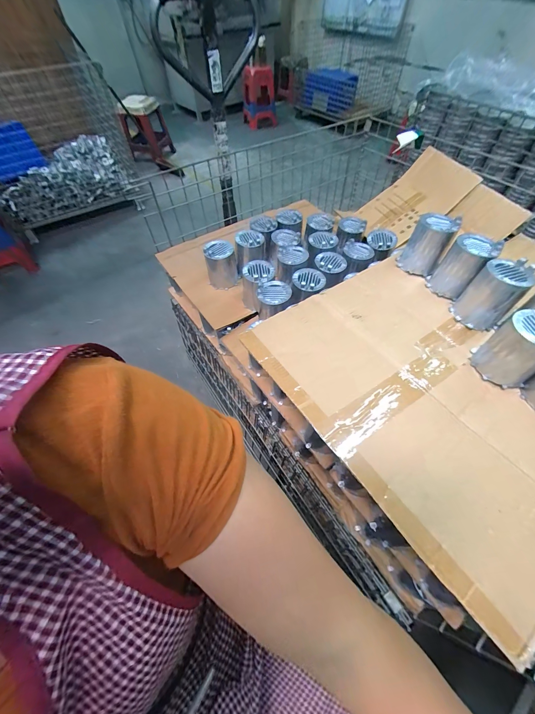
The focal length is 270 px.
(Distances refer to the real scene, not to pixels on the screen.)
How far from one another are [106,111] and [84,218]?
0.781 meters

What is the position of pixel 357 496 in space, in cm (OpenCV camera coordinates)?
(17.4, 26.9, 52.6)

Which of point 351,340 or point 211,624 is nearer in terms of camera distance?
point 211,624

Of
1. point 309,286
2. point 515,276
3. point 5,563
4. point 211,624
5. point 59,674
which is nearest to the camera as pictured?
point 5,563

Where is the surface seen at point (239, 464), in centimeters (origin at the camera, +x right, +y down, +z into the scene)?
(-2.1, 8.0, 20.3)

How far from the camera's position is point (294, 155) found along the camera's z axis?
1017 mm

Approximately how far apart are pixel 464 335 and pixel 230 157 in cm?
115.7

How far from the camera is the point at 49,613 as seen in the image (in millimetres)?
159

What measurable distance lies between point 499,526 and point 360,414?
0.230 metres

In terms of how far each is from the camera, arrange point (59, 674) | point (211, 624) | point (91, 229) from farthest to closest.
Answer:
point (91, 229) → point (211, 624) → point (59, 674)

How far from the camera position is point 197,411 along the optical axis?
204 mm

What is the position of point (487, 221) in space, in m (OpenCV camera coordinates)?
(0.698, -0.429, 0.869)

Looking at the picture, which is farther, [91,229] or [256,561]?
[91,229]

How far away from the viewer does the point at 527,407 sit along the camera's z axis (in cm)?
48.9

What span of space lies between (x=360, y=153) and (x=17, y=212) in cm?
224.8

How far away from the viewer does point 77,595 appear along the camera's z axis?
17.1cm

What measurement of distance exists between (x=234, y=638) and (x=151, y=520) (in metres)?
0.337

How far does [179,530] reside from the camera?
0.178 metres

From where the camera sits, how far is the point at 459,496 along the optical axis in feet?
1.313

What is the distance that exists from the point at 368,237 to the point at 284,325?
47.1 cm

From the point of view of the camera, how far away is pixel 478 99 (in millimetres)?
1195

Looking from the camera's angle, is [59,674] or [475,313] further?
[475,313]

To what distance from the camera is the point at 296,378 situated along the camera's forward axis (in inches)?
20.40
